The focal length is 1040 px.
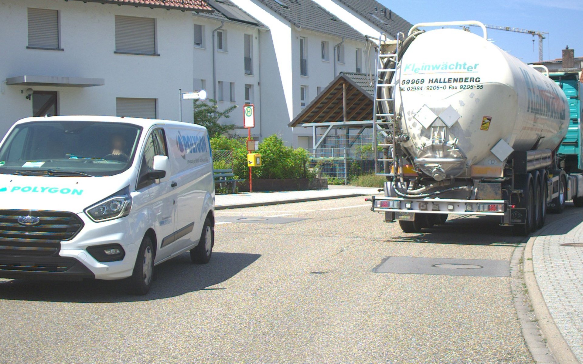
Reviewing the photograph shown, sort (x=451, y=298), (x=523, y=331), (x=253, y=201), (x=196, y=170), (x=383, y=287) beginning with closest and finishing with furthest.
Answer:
1. (x=523, y=331)
2. (x=451, y=298)
3. (x=383, y=287)
4. (x=196, y=170)
5. (x=253, y=201)

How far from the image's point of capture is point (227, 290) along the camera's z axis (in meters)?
11.8

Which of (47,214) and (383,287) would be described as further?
(383,287)

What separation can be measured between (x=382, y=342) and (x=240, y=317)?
1850 mm

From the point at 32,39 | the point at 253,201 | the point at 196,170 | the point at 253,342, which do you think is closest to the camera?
the point at 253,342

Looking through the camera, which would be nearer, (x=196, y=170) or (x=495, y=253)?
(x=196, y=170)

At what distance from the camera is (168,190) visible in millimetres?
11927

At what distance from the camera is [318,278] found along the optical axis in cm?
1303

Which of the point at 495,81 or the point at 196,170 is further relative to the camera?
the point at 495,81

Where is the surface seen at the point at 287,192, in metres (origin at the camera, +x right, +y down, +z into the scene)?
(-0.06, 0.47, 34.72)

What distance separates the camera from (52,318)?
9626mm

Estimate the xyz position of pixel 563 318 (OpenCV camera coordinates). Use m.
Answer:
(2.56, 1.31, 9.73)

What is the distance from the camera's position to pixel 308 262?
587 inches

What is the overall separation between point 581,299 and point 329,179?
2748 centimetres

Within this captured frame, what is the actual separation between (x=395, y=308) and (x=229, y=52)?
44.8m

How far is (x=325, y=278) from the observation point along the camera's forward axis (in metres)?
13.0

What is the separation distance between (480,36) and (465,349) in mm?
10098

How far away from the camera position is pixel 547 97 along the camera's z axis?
68.7ft

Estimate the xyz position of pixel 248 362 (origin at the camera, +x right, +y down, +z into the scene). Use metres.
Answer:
(-0.30, 1.37, 7.77)

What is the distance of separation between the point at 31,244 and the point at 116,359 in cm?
334

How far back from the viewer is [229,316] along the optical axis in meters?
9.99

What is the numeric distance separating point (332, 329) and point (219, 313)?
137 cm

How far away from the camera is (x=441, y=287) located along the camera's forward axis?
12.4 m
